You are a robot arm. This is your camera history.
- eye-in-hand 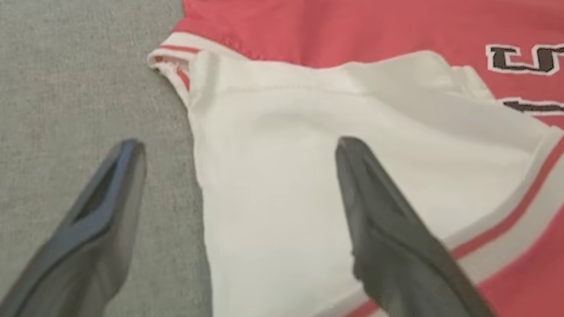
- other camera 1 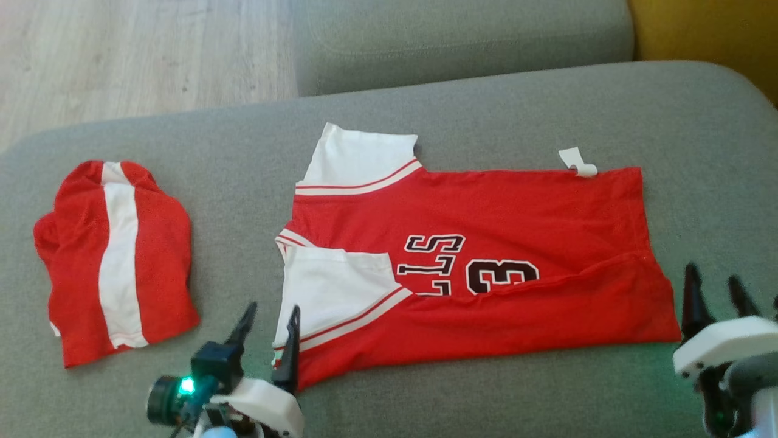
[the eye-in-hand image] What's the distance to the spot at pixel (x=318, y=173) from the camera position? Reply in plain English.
Close to 16.8cm.
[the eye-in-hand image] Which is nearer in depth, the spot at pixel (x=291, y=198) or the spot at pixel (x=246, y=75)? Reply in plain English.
The closer one is the spot at pixel (x=291, y=198).
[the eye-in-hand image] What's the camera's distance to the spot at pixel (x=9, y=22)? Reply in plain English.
Somewhere near 22.0cm.
